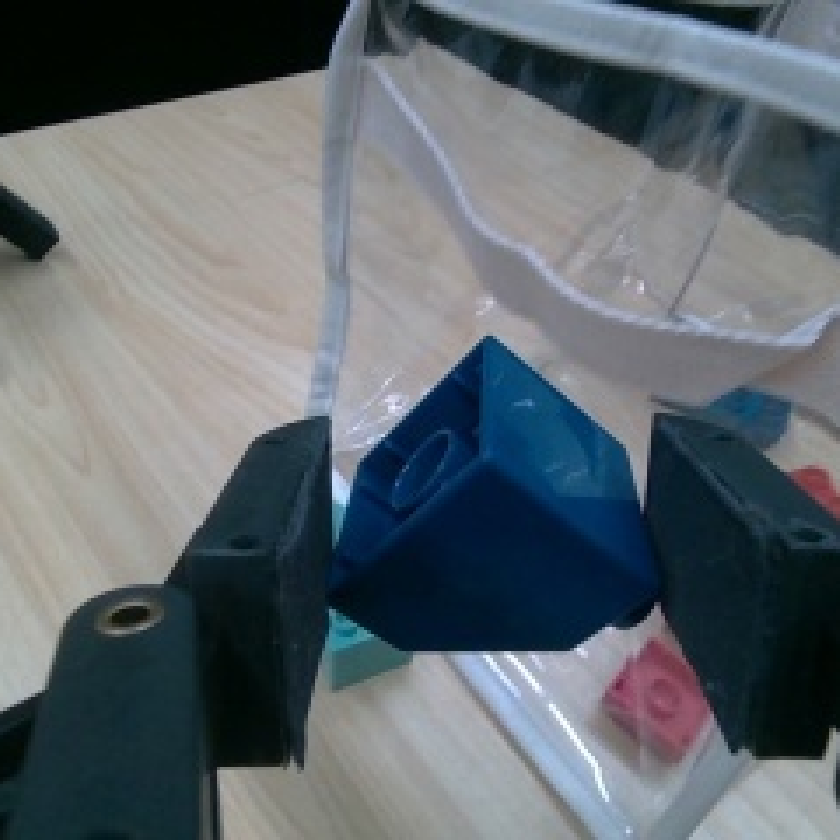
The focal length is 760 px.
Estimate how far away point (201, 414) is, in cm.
35.1
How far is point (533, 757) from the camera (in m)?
0.252
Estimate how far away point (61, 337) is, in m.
0.379
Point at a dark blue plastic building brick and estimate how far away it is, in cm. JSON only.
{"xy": [495, 551], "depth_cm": 9.2}
